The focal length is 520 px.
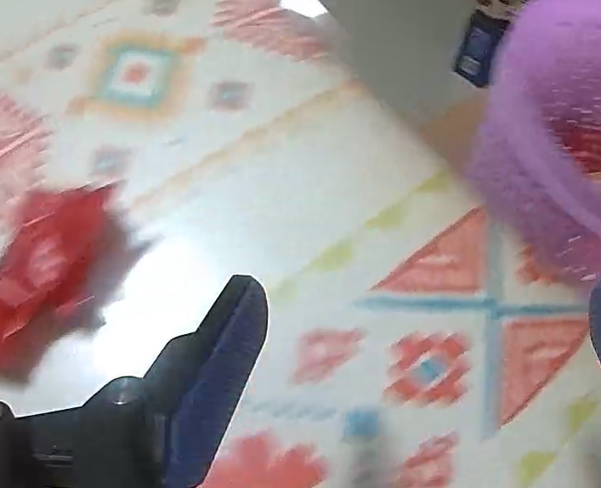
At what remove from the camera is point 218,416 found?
0.312 feet

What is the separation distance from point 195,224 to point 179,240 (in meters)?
0.010

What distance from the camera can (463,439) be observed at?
193 millimetres

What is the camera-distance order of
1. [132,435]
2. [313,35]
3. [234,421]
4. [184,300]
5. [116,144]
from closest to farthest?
[132,435]
[234,421]
[184,300]
[116,144]
[313,35]

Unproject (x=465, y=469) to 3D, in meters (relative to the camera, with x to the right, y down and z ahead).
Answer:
(0.059, 0.092, 0.188)

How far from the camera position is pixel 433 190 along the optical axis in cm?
24.1

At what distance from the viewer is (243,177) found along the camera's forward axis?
245 millimetres

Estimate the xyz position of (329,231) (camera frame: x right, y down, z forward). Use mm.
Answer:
(13, -6, 233)

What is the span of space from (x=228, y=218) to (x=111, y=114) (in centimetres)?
9.1

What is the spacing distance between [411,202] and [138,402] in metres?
0.181

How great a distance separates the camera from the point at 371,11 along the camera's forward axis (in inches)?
53.29

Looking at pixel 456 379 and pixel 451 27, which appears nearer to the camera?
pixel 456 379

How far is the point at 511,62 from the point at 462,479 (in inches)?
8.21

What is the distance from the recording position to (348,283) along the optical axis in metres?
0.223

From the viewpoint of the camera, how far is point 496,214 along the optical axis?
0.237 metres

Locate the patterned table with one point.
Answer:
(195, 87)

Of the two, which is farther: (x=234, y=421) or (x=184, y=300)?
(x=184, y=300)

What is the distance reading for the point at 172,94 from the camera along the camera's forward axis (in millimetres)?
266
